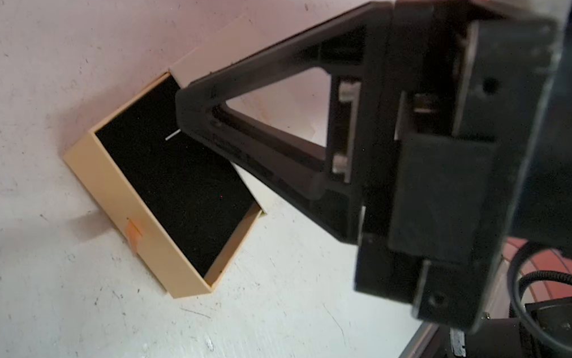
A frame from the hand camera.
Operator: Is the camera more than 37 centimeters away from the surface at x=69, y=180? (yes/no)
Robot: no
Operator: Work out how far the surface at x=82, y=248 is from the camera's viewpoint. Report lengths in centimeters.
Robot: 15.9 centimeters
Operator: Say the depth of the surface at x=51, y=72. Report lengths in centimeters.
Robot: 16.7 centimeters
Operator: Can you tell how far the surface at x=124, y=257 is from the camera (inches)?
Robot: 6.9 inches
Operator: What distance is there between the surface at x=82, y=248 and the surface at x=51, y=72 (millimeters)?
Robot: 82 millimeters
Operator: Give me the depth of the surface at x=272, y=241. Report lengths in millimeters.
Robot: 267 millimeters
